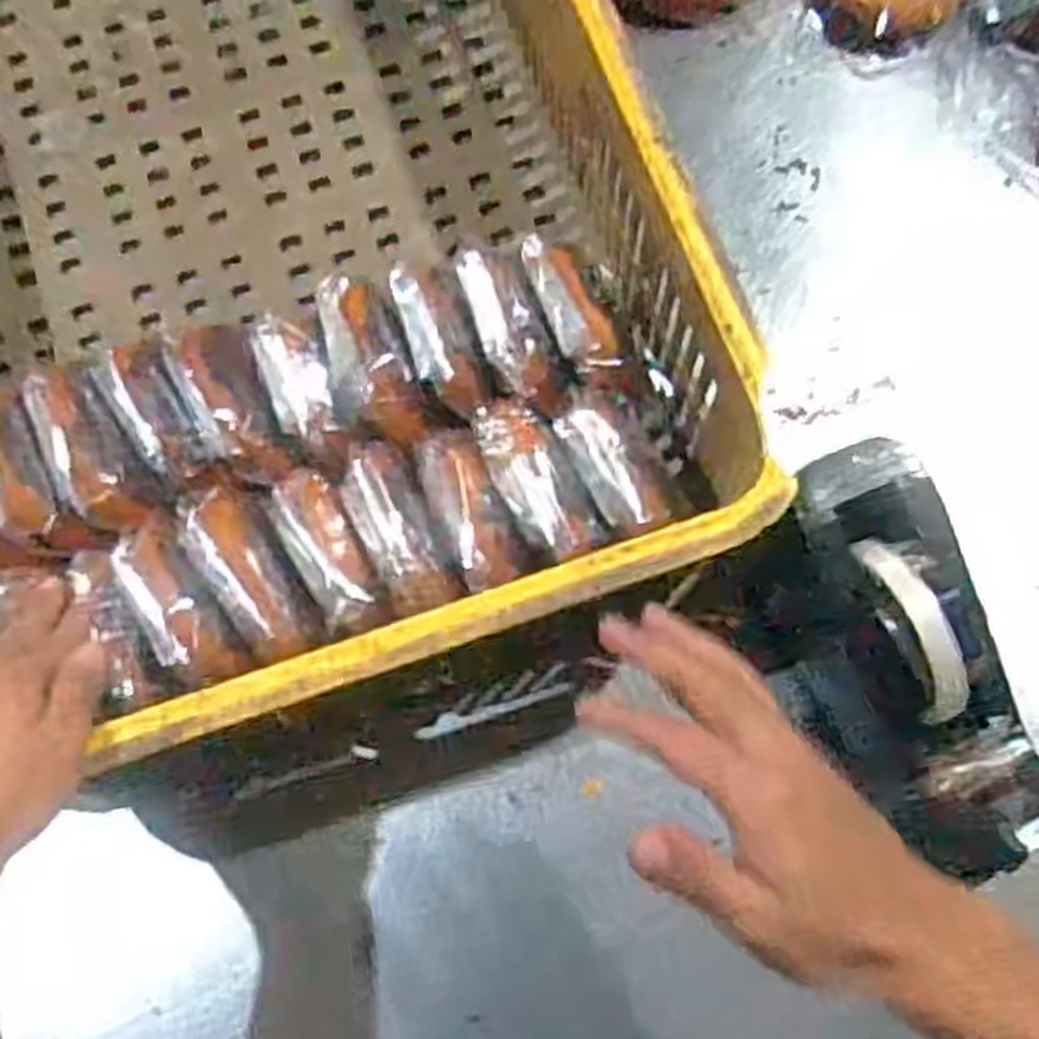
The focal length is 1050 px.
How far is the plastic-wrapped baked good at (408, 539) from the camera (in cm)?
48.5
